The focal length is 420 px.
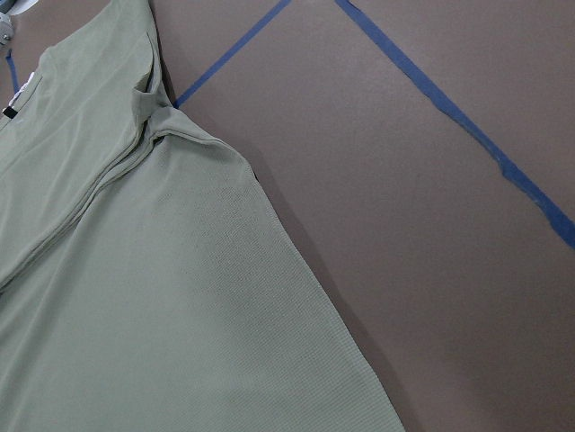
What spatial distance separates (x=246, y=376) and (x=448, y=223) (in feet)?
0.575

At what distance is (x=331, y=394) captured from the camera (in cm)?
26.4

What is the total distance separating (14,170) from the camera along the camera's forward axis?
53.0cm

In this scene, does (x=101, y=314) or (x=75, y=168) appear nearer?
(x=101, y=314)

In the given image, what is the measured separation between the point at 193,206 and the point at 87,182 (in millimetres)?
145

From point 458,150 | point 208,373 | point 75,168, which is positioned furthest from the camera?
point 75,168

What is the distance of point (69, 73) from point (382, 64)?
42.3 centimetres

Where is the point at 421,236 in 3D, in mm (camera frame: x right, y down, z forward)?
(86, 14, 269)

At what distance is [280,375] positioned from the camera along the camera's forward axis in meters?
0.286

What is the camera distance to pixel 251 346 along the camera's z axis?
30.3 cm

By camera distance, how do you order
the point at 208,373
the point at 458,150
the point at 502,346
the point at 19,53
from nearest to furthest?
the point at 502,346
the point at 458,150
the point at 208,373
the point at 19,53

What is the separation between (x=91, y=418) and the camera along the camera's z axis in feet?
1.166

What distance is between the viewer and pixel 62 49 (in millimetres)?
563

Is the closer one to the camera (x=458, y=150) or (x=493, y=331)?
(x=493, y=331)

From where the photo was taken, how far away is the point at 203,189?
369mm

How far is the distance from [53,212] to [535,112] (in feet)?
1.533

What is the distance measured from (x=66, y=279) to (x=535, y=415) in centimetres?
40.8

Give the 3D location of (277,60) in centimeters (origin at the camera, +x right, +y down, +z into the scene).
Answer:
(-1.0, -13.7, 37.1)

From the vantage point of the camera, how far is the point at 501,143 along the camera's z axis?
26.1cm

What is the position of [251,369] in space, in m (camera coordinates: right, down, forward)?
(-0.027, 0.111, 0.298)

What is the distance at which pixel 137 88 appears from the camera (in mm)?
399

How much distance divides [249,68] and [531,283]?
0.947 feet

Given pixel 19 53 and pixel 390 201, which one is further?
pixel 19 53
